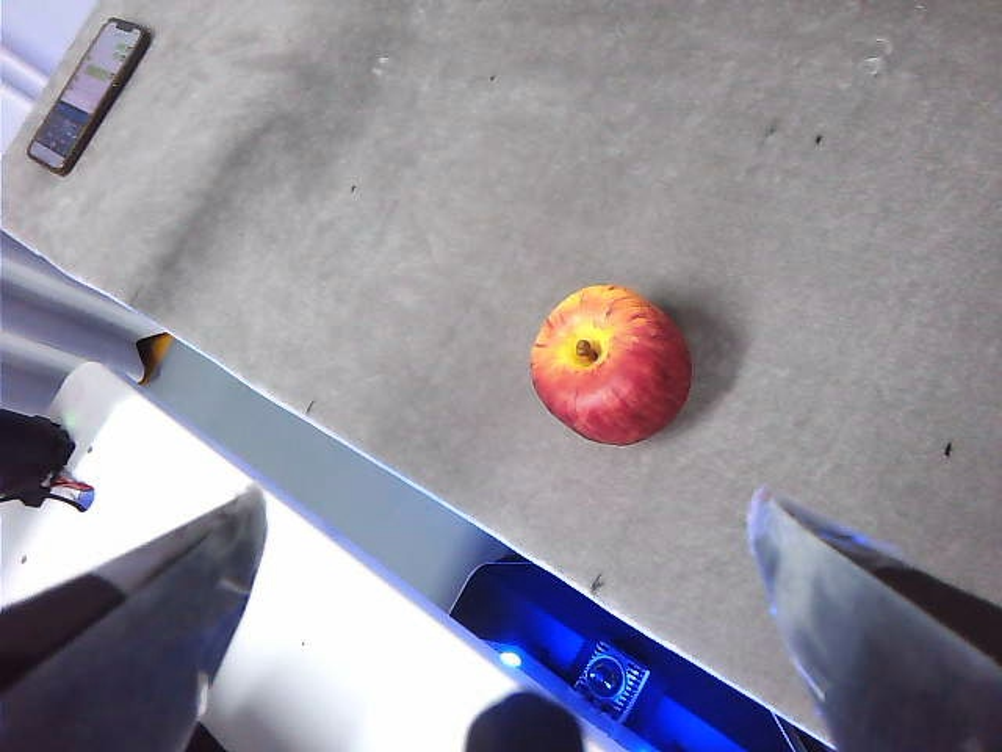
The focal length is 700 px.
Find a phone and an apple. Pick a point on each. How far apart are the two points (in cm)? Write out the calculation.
Phone: pixel (91, 94), depth ≈ 67.5 cm
Apple: pixel (611, 364), depth ≈ 30.0 cm
Difference in the image plane ≈ 51.6 cm
Depth difference = 67.5 − 30.0 = 37.5 cm
Total distance = √(difference in the image plane² + depth difference²) = √(51.6² + 37.5²) = 63.8 cm
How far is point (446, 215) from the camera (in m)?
0.45
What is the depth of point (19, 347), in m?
1.41
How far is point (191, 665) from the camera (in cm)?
10.4
